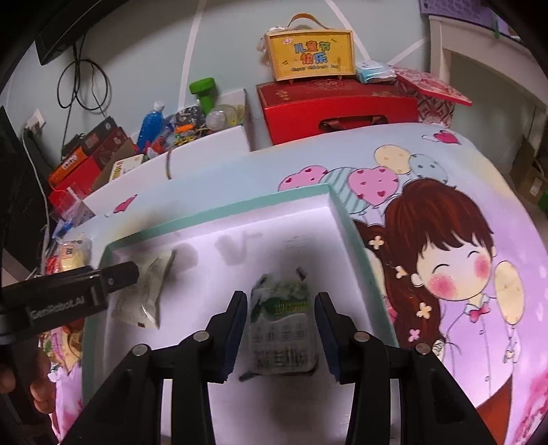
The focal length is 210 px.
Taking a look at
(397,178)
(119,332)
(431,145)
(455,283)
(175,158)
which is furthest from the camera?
(175,158)

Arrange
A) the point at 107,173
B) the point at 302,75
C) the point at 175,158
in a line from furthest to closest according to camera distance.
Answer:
the point at 107,173 → the point at 302,75 → the point at 175,158

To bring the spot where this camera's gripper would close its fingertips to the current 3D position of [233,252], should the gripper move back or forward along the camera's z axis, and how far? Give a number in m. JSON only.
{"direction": "forward", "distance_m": 0.070}

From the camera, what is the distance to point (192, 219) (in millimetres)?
205

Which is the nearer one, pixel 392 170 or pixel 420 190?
pixel 420 190

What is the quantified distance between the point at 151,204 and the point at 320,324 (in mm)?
306

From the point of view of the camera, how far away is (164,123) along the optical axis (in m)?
0.458

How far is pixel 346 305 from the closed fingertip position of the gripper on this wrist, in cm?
5.8

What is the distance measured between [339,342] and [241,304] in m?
0.053

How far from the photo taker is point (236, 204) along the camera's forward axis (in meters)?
0.200

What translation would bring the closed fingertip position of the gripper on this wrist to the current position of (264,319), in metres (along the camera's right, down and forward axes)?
(-0.009, 0.015, 0.002)

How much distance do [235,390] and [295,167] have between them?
0.253 m

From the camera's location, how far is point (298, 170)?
0.836 ft

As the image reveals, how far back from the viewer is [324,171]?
24.3cm

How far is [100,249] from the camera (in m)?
0.254

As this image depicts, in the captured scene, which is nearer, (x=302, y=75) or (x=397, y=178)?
(x=397, y=178)

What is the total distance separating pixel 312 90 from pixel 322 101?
0.066 metres

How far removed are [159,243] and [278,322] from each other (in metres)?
0.174

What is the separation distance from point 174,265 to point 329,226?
16.5 cm

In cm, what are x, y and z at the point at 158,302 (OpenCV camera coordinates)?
(-12.0, 6.1, 18.2)

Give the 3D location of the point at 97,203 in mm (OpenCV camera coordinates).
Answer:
(-393, -82, 331)

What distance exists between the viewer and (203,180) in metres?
0.291

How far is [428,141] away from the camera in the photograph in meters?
0.238

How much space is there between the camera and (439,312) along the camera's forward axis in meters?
0.124

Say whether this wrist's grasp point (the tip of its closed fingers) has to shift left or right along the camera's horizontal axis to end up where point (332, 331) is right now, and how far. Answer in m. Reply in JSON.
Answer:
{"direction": "right", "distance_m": 0.022}

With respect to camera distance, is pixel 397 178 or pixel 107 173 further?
pixel 107 173

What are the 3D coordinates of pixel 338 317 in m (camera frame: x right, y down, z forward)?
(0.028, 0.034, 0.088)
